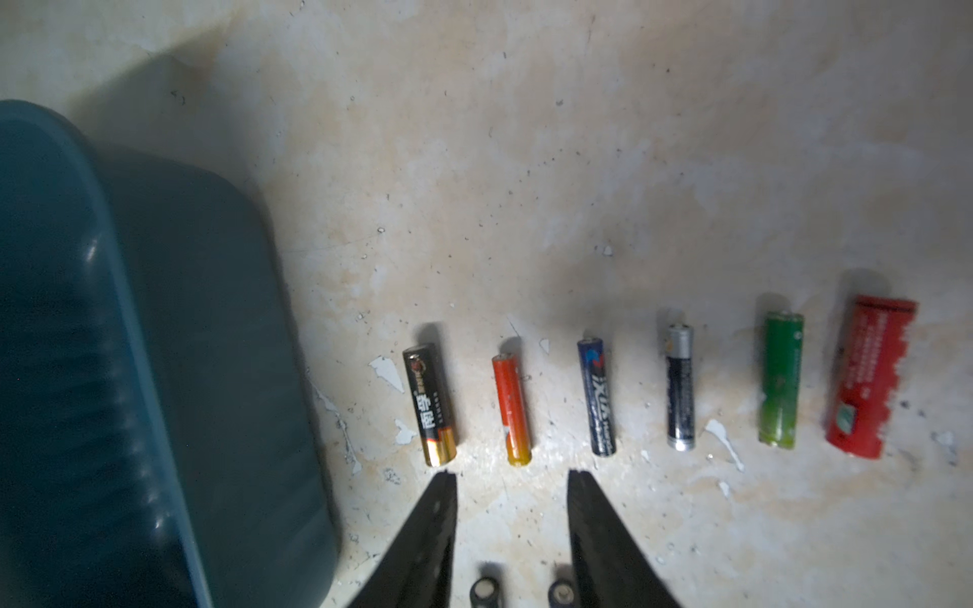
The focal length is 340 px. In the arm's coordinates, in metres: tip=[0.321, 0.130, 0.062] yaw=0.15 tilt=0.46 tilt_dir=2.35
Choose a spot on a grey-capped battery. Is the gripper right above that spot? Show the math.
Grey-capped battery: pixel (680, 332)
Going straight down, the gripper lands at: (543, 415)
Error right in the image: about 0.049 m
Error up in the image: about 0.038 m
Image right, in the arm's axes = (cos(yaw), sin(yaw)) = (cos(0.15), sin(0.15)) = (0.989, 0.149)
Image up, in the arm's axes = (-sin(yaw), cos(yaw)) = (-0.149, 0.989)
Move = error right * image right + error up * image up = 0.049 * (0.989, 0.149) + 0.038 * (-0.149, 0.989) = (0.043, 0.045) m
New position = tip + move = (0.321, 0.130) + (0.043, 0.045) = (0.364, 0.175) m
Length of the move = sqrt(0.043^2 + 0.045^2) = 0.062 m
Lined up (within 0.02 m)? 0.062 >= 0.02, so no
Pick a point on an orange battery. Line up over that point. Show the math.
Orange battery: pixel (504, 362)
Going straight down, the gripper lands at: (543, 415)
Error right in the image: about -0.015 m
Error up in the image: about 0.022 m
Image right, in the arm's axes = (cos(yaw), sin(yaw)) = (cos(0.15), sin(0.15)) = (0.989, 0.149)
Image up, in the arm's axes = (-sin(yaw), cos(yaw)) = (-0.149, 0.989)
Move = error right * image right + error up * image up = -0.015 * (0.989, 0.149) + 0.022 * (-0.149, 0.989) = (-0.018, 0.020) m
New position = tip + move = (0.321, 0.130) + (-0.018, 0.020) = (0.303, 0.150) m
Length of the move = sqrt((-0.018)^2 + 0.020^2) = 0.027 m
Already lined up (within 0.02 m)? 0.027 >= 0.02, so no
